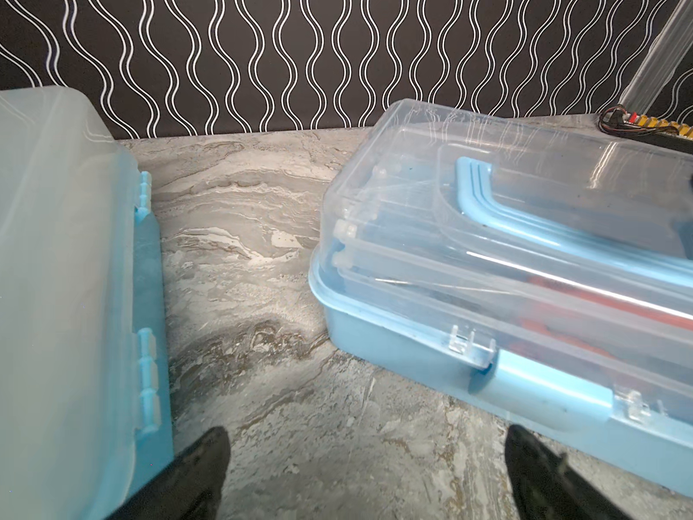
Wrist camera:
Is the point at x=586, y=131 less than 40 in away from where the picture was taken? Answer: yes
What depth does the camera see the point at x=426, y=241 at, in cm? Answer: About 16.1 cm from the camera.
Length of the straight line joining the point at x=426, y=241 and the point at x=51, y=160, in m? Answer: approx 0.201 m
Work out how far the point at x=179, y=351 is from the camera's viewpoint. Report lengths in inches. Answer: I'd say 8.8 in.
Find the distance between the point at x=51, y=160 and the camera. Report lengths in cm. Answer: Roughly 16.1 cm from the viewpoint.
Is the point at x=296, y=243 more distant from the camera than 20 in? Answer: no
